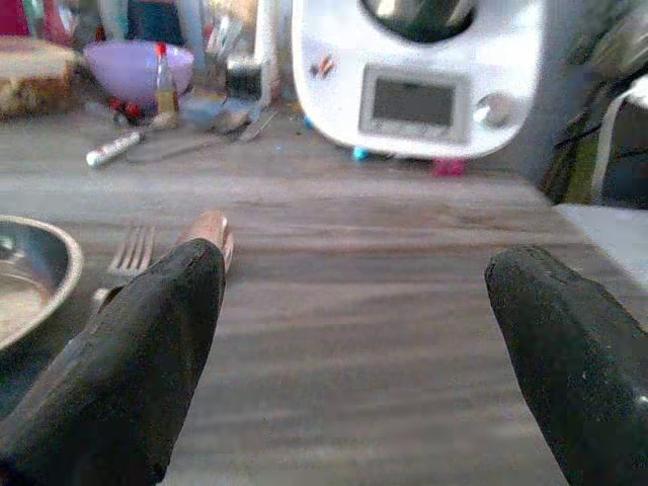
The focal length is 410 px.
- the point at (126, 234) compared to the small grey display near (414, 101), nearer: point at (126, 234)
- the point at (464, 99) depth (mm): 455
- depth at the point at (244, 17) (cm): 60
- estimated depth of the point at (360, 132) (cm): 45
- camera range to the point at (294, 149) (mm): 475
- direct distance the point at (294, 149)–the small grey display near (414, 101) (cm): 15
